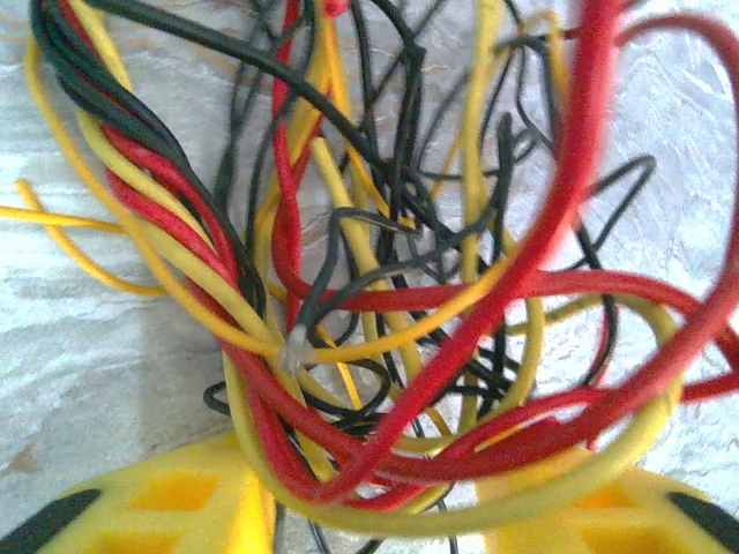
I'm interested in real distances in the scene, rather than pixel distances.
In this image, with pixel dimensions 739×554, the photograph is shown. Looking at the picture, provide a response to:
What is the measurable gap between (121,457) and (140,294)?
0.031 m

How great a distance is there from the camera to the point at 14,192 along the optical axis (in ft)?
0.258

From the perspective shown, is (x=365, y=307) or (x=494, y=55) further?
(x=494, y=55)

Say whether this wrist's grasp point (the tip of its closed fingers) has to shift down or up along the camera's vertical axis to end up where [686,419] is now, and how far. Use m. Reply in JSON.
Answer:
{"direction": "down", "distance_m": 0.023}

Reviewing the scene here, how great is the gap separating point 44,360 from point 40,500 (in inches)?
0.95

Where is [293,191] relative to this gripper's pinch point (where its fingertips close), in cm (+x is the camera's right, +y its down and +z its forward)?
(-1.9, -5.4, 0.4)

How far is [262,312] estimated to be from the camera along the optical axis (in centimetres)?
8.8

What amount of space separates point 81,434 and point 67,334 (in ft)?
0.060

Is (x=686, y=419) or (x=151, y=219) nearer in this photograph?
(x=151, y=219)

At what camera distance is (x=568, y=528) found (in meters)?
0.057

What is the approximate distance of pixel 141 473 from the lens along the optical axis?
0.070 m

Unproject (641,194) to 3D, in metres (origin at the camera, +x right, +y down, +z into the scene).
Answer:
(0.105, -0.033, 0.178)

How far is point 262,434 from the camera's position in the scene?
0.071 m

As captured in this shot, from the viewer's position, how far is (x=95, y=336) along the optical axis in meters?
0.083

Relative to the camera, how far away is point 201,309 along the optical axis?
0.248 feet

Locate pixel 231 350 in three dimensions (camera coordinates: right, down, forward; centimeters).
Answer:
(-2.3, 1.2, 7.3)

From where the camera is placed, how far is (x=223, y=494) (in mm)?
65

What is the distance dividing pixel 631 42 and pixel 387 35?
4.72 inches

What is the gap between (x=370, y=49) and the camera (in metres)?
0.118

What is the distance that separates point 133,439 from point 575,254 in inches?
5.48

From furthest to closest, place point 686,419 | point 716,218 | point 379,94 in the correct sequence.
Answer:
1. point 716,218
2. point 686,419
3. point 379,94

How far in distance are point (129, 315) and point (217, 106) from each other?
0.047 metres

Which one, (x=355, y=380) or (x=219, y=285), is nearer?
(x=219, y=285)

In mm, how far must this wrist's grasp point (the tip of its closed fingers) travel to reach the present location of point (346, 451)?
33

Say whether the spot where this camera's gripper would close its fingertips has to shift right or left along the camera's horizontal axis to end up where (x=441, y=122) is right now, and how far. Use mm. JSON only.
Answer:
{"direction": "right", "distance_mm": 18}

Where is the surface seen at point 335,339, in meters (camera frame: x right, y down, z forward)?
(-0.009, 0.014, 0.105)

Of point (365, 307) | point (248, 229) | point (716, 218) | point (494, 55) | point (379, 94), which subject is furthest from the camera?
point (716, 218)
